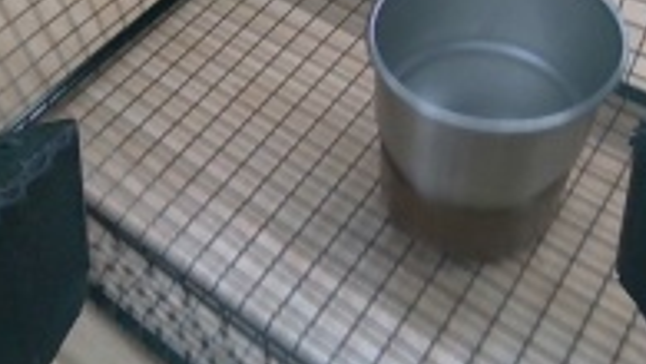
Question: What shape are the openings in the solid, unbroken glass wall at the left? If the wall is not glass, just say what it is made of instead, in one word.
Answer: Mesh

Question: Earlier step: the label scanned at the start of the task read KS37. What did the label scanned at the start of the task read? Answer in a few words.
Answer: It read KS37

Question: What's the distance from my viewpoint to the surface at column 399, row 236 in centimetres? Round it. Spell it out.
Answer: Twenty-nine centimetres

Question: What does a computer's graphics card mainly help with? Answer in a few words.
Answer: Rendering images and video

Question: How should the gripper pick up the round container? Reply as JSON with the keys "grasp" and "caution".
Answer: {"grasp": "close the jaws evenly on opposite sides", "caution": "grip gently and keep it upright"}

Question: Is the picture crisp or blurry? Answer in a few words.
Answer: Somewhat blurry

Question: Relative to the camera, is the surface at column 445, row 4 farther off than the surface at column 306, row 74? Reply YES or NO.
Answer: NO

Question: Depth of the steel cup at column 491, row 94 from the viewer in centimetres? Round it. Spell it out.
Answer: Twenty-six centimetres

